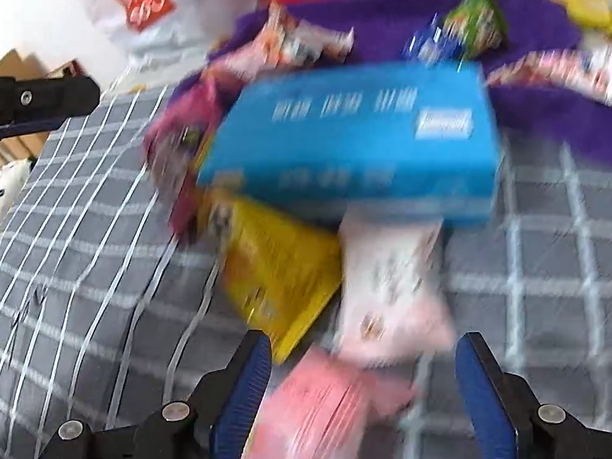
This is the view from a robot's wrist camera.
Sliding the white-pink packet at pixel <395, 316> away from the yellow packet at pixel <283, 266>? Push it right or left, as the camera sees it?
Right
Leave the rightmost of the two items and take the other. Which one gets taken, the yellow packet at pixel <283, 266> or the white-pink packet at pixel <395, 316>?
The yellow packet
